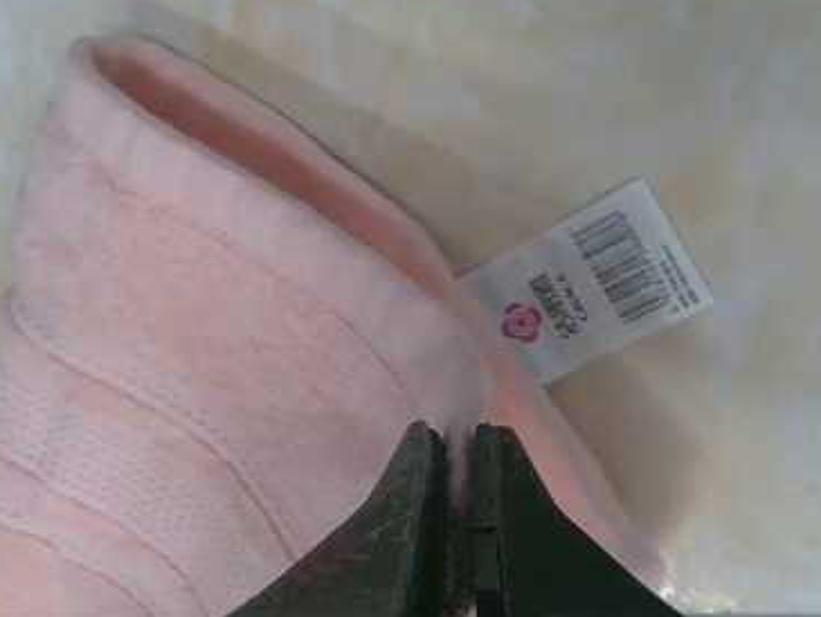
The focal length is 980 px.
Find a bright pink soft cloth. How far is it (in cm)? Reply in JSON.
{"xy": [241, 323], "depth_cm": 20.7}
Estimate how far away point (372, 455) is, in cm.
20.1
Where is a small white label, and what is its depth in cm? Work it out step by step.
Position in the image: (599, 282)
Edge pixels: (505, 337), (678, 239)
Size in pixels = √((678 − 505)² + (337 − 239)²) = 199 px
True size ≈ 4.4 cm
Distance = focal length × true size ÷ size in pixels = 980 × 4.4 ÷ 199 = 21.7 cm
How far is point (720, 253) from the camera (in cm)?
19.6
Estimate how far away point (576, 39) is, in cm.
19.2
